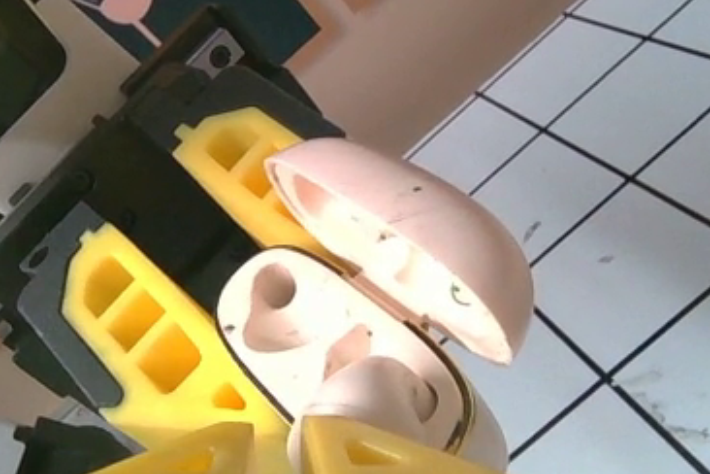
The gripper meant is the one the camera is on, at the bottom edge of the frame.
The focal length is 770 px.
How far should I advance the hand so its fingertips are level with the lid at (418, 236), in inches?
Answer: 0.9 inches
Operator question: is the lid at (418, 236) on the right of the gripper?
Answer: Yes
